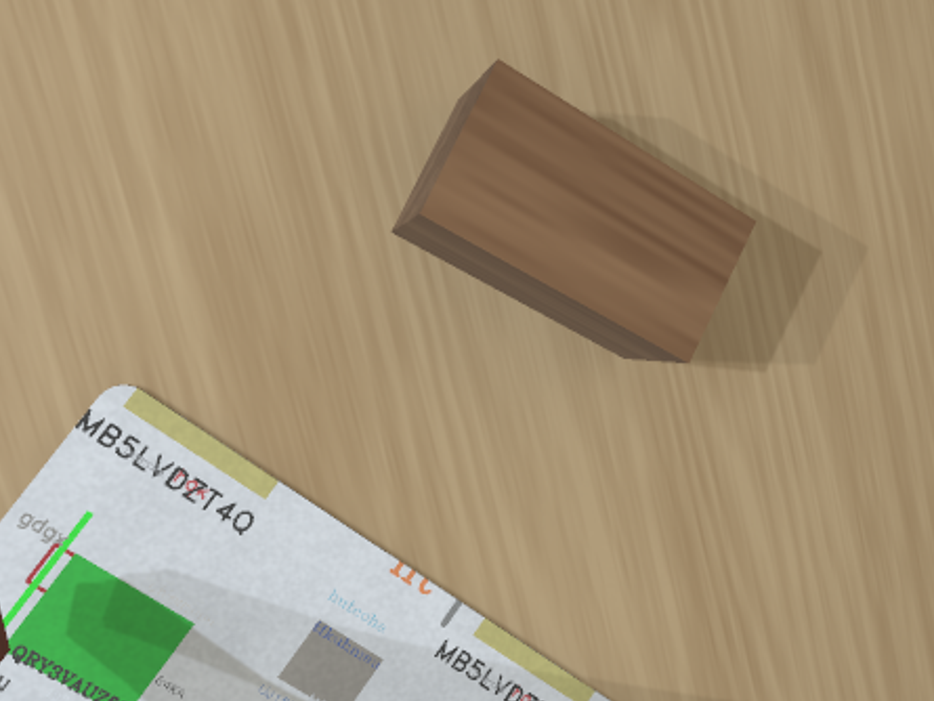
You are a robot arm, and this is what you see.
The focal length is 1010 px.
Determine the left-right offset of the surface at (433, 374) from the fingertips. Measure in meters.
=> 0.012 meters left
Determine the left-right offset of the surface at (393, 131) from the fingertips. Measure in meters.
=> 0.017 meters left
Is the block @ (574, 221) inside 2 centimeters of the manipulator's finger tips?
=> No
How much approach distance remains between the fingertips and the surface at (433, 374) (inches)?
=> 1.2 inches
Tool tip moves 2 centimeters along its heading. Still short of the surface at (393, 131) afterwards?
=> Yes
